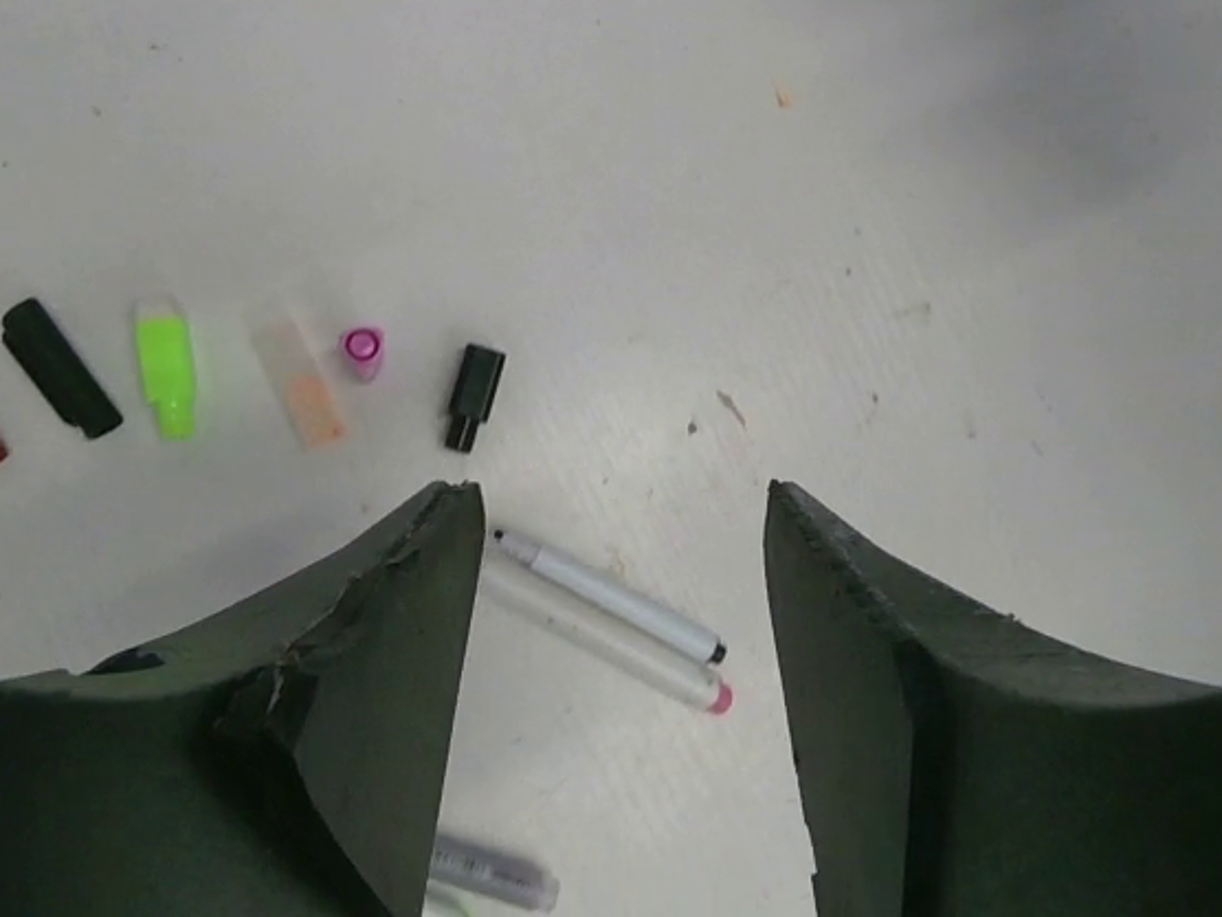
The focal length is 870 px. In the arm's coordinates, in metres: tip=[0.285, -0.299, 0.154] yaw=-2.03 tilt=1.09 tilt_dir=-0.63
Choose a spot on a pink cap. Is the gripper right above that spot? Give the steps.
Pink cap: pixel (361, 344)
Spot straight below the gripper: (502, 528)
Offset right in the picture ~ -0.046 m
Offset up in the picture ~ 0.050 m
Picture right, in the arm's axes = (cos(yaw), sin(yaw)) = (cos(-2.03), sin(-2.03)) = (-0.443, -0.896)
Picture up, in the arm's axes = (-sin(yaw), cos(yaw)) = (0.896, -0.443)
Move = offset right * picture right + offset up * picture up = -0.046 * (-0.443, -0.896) + 0.050 * (0.896, -0.443) = (0.065, 0.019) m
Goal = tip + move = (0.285, -0.299) + (0.065, 0.019) = (0.350, -0.280) m
Length of the move = sqrt(0.065**2 + 0.019**2) = 0.068 m
Lined up (within 0.02 m)? 0.068 >= 0.02, so no
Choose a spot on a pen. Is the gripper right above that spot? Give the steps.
Pen: pixel (693, 641)
Spot straight below the gripper: (502, 528)
Offset right in the picture ~ 0.063 m
Offset up in the picture ~ -0.036 m
Picture right, in the arm's axes = (cos(yaw), sin(yaw)) = (cos(-2.03), sin(-2.03)) = (-0.443, -0.896)
Picture up, in the arm's axes = (-sin(yaw), cos(yaw)) = (0.896, -0.443)
Move = offset right * picture right + offset up * picture up = 0.063 * (-0.443, -0.896) + (-0.036) * (0.896, -0.443) = (-0.060, -0.040) m
Goal = tip + move = (0.285, -0.299) + (-0.060, -0.040) = (0.225, -0.339) m
Length of the move = sqrt((-0.060)**2 + (-0.040)**2) = 0.072 m
Lined up (within 0.02 m)? 0.072 >= 0.02, so no
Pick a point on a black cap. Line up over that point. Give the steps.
Black cap: pixel (34, 339)
Spot straight below the gripper: (502, 528)
Offset right in the picture ~ -0.134 m
Offset up in the picture ~ 0.050 m
Picture right, in the arm's axes = (cos(yaw), sin(yaw)) = (cos(-2.03), sin(-2.03)) = (-0.443, -0.896)
Picture up, in the arm's axes = (-sin(yaw), cos(yaw)) = (0.896, -0.443)
Move = offset right * picture right + offset up * picture up = -0.134 * (-0.443, -0.896) + 0.050 * (0.896, -0.443) = (0.104, 0.098) m
Goal = tip + move = (0.285, -0.299) + (0.104, 0.098) = (0.389, -0.201) m
Length of the move = sqrt(0.104**2 + 0.098**2) = 0.143 m
Lined up before moving (within 0.02 m)? 0.143 >= 0.02, so no
